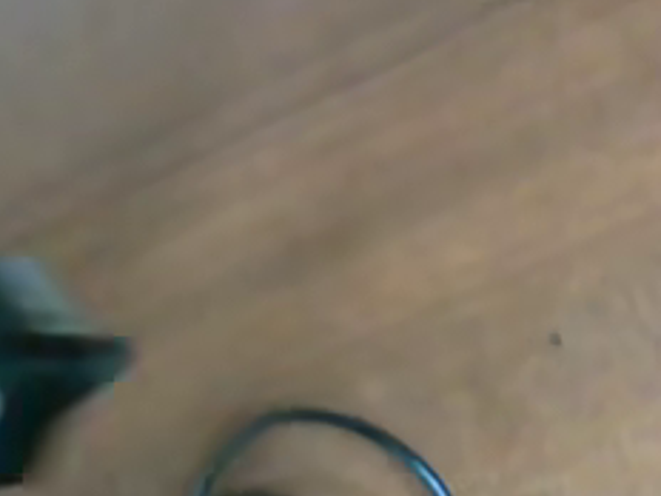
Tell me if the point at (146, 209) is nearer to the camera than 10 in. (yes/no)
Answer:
no
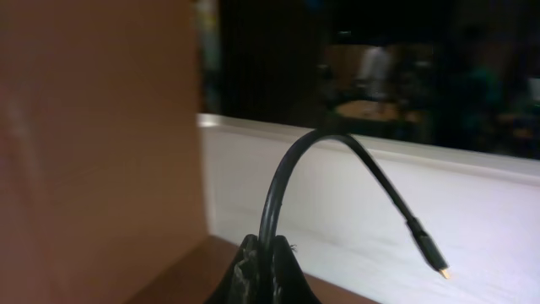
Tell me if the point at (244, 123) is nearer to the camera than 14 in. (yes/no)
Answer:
no
